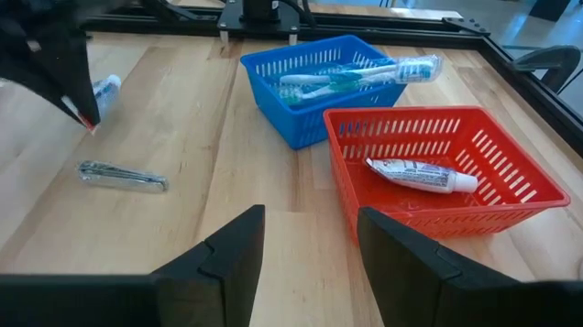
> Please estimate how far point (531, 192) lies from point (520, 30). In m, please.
I get 3.350 m.
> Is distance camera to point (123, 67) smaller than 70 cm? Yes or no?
yes
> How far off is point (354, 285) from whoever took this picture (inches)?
I'd say 8.4 in.
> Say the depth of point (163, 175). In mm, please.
About 271 mm from the camera.
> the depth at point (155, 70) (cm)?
39.7 cm, roughly.
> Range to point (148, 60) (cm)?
41.2 cm from the camera.
